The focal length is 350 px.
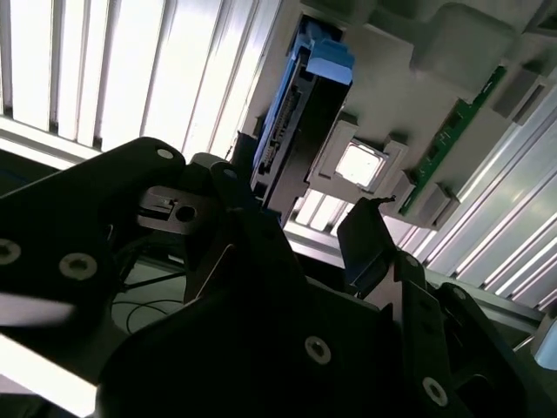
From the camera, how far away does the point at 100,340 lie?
6.2 centimetres

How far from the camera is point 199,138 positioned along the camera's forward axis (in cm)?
31.1

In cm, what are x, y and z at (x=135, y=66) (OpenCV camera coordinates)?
(-11.6, -11.4, 27.9)

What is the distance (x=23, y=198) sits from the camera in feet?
0.22

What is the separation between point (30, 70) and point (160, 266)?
3.774ft

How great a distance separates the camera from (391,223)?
349mm

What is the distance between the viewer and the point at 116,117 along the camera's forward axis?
0.30 metres

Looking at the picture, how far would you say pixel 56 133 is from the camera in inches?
12.47

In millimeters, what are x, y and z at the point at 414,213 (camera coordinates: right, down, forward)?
(132, 6, 329)

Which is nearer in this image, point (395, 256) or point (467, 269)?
point (395, 256)

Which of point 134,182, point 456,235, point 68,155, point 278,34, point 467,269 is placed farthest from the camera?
point 467,269

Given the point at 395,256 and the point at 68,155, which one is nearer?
the point at 395,256

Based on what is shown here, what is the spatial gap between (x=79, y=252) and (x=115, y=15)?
0.26 m

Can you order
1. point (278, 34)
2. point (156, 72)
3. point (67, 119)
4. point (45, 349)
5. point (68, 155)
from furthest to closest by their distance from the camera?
point (68, 155) > point (67, 119) > point (156, 72) > point (278, 34) > point (45, 349)

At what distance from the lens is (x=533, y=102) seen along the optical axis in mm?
250

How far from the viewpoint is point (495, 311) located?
1.338ft

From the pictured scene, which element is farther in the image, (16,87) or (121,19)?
(16,87)

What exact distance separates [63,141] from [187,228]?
28.5cm

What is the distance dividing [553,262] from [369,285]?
14.16 inches

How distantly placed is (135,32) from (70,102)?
90 millimetres

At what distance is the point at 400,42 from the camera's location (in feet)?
0.83

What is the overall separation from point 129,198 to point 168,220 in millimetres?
15

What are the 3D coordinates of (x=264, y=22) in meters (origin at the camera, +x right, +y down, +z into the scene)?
(-0.010, -0.139, 0.257)
